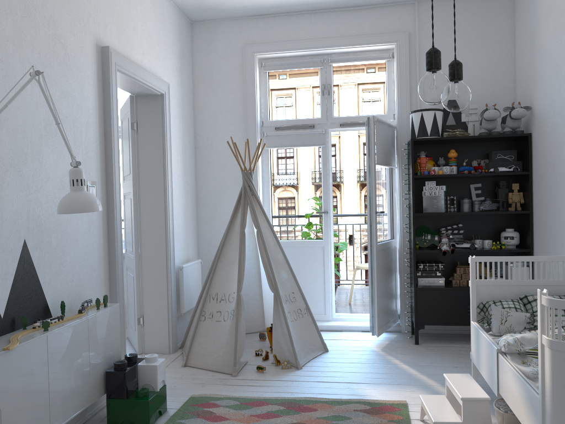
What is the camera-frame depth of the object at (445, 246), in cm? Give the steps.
Edges: (443, 235), (451, 254)
Actual size parallel to the image plane ≈ 16.8 cm
Size in pixels = √((451 - 443)² + (254 - 235)²) = 21 px
Focal length ≈ 490 px
Depth = focal length · actual size / size in pixels = 490 · 16.8 / 21 = 392.0 cm
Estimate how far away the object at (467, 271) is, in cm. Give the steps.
Edges: (454, 269), (492, 272)
Actual size parallel to the image plane ≈ 31.4 cm
Size in pixels = √((492 - 454)² + (272 - 269)²) = 38 px
Depth = focal length · actual size / size in pixels = 490 · 31.4 / 38 = 404.9 cm
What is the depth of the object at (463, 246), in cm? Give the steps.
Edges: (451, 245), (476, 246)
Actual size parallel to the image plane ≈ 20.8 cm
Size in pixels = √((476 - 451)² + (246 - 245)²) = 25 px
Depth = focal length · actual size / size in pixels = 490 · 20.8 / 25 = 407.7 cm
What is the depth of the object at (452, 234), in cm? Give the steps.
Edges: (441, 237), (463, 232)
Actual size parallel to the image plane ≈ 19.9 cm
Size in pixels = √((463 - 441)² + (237 - 232)²) = 23 px
Depth = focal length · actual size / size in pixels = 490 · 19.9 / 23 = 424.0 cm
